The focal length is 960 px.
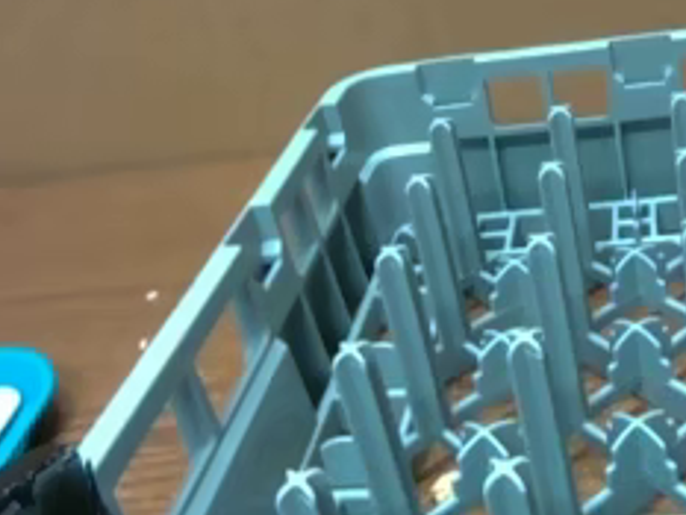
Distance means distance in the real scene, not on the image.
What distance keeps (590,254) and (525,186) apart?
0.06 m

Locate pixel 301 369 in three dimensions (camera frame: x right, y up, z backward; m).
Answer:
(-0.014, -0.042, -0.386)

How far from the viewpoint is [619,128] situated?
446mm

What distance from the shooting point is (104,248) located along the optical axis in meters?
0.62

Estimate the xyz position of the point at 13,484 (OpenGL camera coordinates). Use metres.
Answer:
(-0.027, -0.019, -0.092)

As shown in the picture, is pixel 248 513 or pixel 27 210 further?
pixel 27 210

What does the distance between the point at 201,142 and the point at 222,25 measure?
0.09m

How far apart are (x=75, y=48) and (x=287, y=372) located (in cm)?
39.0

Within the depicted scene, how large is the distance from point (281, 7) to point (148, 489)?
327 millimetres

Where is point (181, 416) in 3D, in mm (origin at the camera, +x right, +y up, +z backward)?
(-47, -47, -313)

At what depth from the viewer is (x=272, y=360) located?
0.36 metres

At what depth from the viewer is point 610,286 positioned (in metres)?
0.43

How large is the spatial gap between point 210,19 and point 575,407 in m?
0.39

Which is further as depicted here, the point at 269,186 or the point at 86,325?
the point at 86,325

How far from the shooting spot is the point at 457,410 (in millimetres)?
394

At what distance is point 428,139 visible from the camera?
471mm

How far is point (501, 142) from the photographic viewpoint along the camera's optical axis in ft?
1.54

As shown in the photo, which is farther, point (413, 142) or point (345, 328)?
point (413, 142)

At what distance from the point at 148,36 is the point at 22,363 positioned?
0.26 metres

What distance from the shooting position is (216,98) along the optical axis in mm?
669

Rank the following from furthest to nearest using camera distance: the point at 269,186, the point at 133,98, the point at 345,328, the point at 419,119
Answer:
the point at 133,98, the point at 419,119, the point at 345,328, the point at 269,186

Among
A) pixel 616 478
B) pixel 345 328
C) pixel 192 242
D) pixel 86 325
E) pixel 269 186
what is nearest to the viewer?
pixel 616 478

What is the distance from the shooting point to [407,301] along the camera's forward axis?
36.7 centimetres
